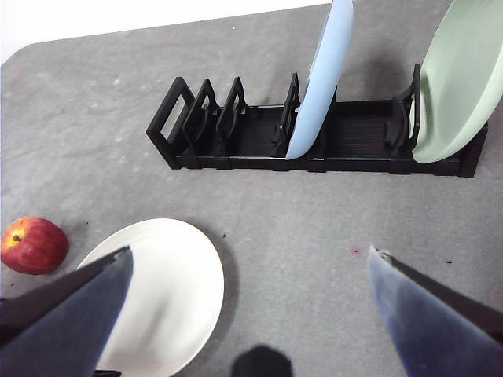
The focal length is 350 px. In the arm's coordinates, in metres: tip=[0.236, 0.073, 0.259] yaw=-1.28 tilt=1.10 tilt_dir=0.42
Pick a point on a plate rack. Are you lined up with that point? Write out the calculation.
Plate rack: at (259, 142)
Spot straight below the gripper: below the picture
Offset right in the picture ~ -0.050 m
Offset up in the picture ~ 0.313 m
Picture right, in the arm's axes = (cos(yaw), sin(yaw)) = (cos(-1.28), sin(-1.28)) = (0.287, -0.958)
Picture up, in the arm's axes = (-sin(yaw), cos(yaw)) = (0.958, 0.287)
Move = offset right * picture right + offset up * picture up = -0.050 * (0.287, -0.958) + 0.313 * (0.958, 0.287) = (0.286, 0.138) m
Target = tip + move = (0.236, 0.073) + (0.286, 0.138) = (0.522, 0.211) m
Length of the move = sqrt(0.286**2 + 0.138**2) = 0.318 m
Lined up (within 0.02 m)? 0.318 >= 0.02, so no
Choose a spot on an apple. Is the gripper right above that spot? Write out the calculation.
Apple: at (32, 244)
Spot straight below the gripper: below the picture
Offset right in the picture ~ -0.325 m
Offset up in the picture ~ 0.159 m
Picture right, in the arm's axes = (cos(yaw), sin(yaw)) = (cos(-1.28), sin(-1.28)) = (0.287, -0.958)
Picture up, in the arm's axes = (-sin(yaw), cos(yaw)) = (0.958, 0.287)
Move = offset right * picture right + offset up * picture up = -0.325 * (0.287, -0.958) + 0.159 * (0.958, 0.287) = (0.059, 0.357) m
Target = tip + move = (0.236, 0.073) + (0.059, 0.357) = (0.295, 0.430) m
Length of the move = sqrt(0.059**2 + 0.357**2) = 0.362 m
Lined up (within 0.02 m)? 0.362 >= 0.02, so no
